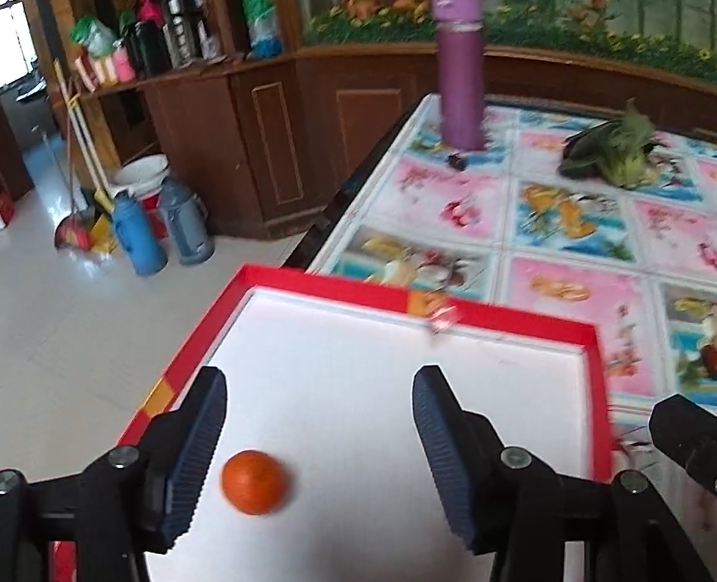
> Find the distance between point (344, 211) and point (334, 86). Report lengths in meters. Tell me briefly.
Estimated: 1.081 m.
> Is distance camera to point (76, 29) smaller than 0.56 m?
no
> At what distance from the camera does point (602, 249) appear (meters)? Tell me briefly.
Somewhere near 0.355 m.
